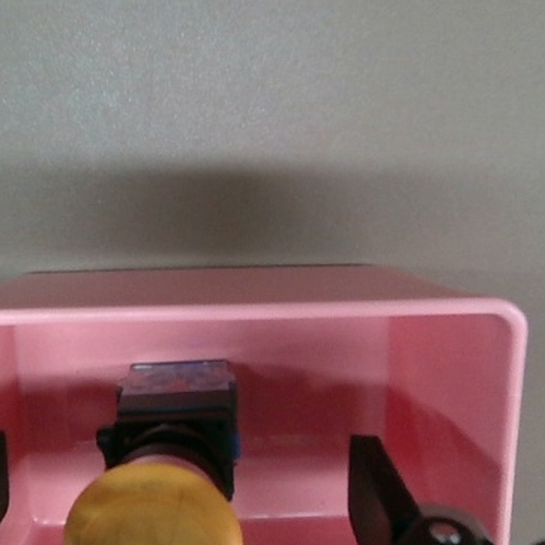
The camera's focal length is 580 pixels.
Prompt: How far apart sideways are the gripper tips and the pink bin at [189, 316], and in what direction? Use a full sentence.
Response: Measured sideways from the fingers, the position of the pink bin at [189, 316] is 0.004 m to the right.

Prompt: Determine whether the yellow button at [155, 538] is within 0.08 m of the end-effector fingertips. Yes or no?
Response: yes

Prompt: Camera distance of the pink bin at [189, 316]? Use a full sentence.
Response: From the lens, the pink bin at [189, 316] is about 0.127 m away.

